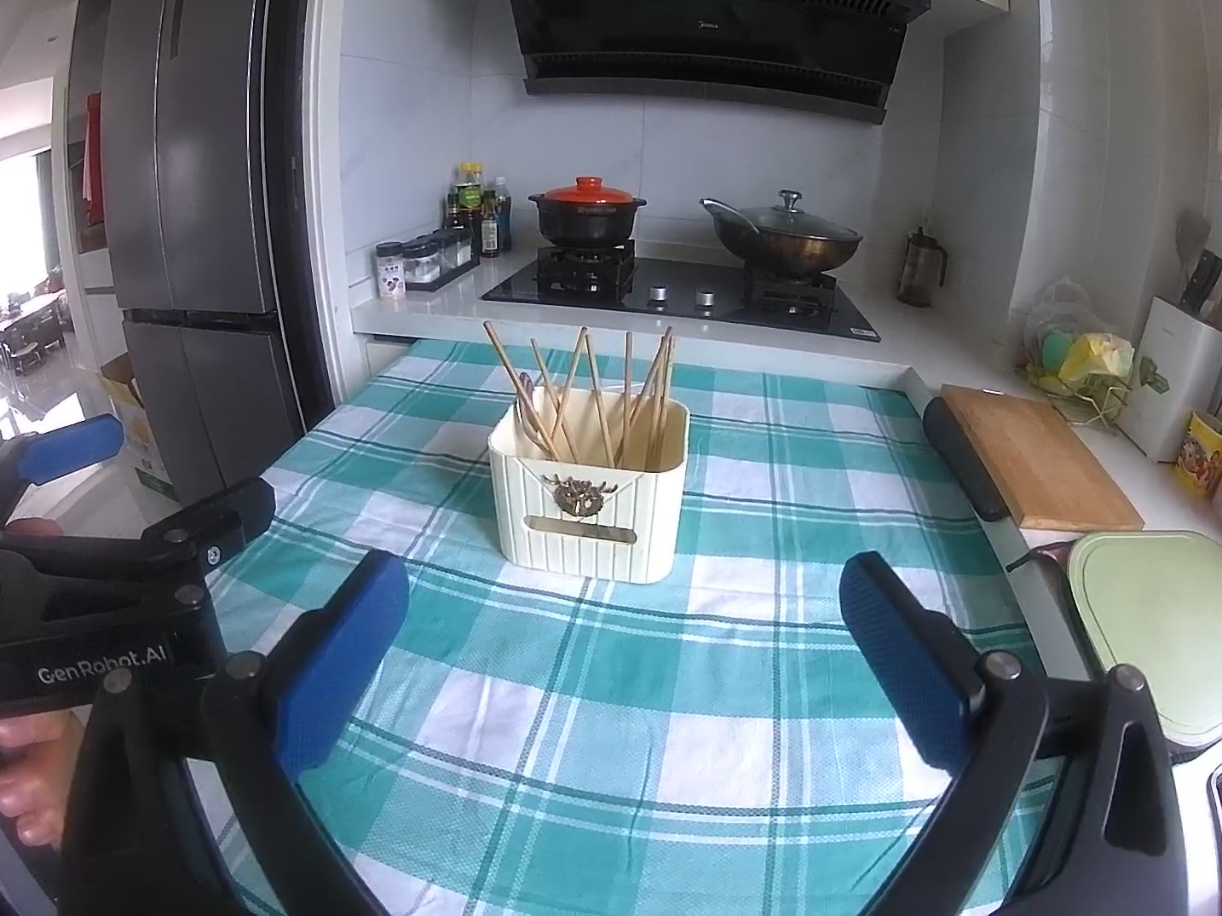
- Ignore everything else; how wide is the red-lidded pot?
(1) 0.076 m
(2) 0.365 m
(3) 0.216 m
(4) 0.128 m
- (3)
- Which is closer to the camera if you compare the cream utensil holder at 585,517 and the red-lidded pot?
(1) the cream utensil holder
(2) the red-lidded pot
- (1)
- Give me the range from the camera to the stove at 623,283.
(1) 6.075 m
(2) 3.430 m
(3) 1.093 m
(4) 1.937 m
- (3)
